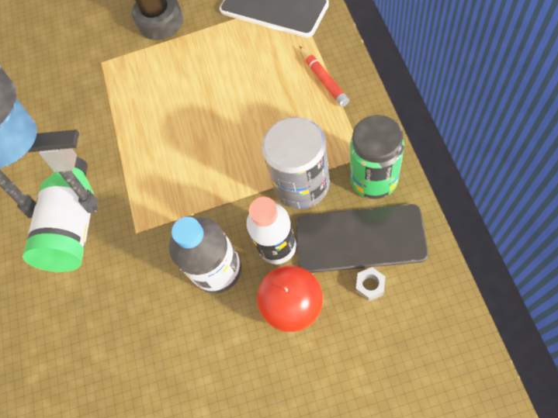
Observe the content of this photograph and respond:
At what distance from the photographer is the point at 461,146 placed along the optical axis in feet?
4.790

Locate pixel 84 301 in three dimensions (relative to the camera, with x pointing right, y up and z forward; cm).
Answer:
(-24.8, -11.8, 68.6)

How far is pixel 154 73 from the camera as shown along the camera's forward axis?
0.817 meters

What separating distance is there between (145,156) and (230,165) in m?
0.126

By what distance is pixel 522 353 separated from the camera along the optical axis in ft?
4.352

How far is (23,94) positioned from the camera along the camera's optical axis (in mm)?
834

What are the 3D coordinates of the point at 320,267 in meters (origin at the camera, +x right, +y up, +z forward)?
(0.050, -0.071, 0.656)

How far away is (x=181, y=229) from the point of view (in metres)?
0.557

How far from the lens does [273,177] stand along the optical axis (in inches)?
25.05

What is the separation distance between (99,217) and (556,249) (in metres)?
0.915

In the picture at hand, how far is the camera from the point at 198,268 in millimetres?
579

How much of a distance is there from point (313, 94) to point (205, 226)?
0.951 ft

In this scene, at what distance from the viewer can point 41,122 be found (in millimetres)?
808

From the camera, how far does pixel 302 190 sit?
643 millimetres

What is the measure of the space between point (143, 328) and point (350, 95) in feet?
1.377

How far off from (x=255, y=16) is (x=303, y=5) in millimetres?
76

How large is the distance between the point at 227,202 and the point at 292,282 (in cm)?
17.4

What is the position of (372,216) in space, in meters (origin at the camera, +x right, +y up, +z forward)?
(0.118, -0.010, 0.673)
